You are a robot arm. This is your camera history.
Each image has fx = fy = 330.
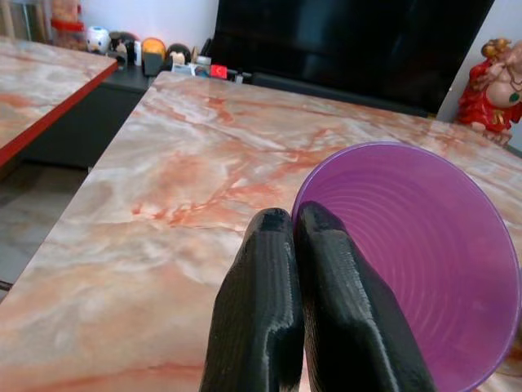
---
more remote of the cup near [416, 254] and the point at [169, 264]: The point at [169, 264]
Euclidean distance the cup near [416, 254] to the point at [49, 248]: 271 millimeters
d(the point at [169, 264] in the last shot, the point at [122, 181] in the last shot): 141 millimeters
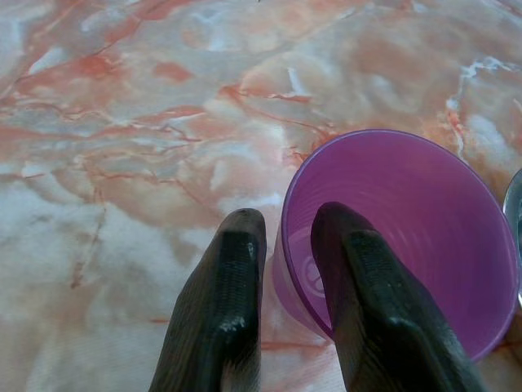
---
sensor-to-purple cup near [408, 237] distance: 147 millimeters
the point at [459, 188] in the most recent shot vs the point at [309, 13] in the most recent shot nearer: The point at [459, 188] in the most recent shot
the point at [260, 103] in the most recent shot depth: 236 millimeters
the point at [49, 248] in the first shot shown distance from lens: 266 millimeters
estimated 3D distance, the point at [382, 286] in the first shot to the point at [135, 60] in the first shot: 1486 millimeters
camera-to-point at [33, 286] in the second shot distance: 151 millimeters
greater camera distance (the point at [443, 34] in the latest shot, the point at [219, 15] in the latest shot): The point at [443, 34] in the latest shot
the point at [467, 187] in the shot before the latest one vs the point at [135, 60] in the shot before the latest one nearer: The point at [467, 187] in the shot before the latest one
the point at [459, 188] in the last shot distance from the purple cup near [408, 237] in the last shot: 33 millimeters
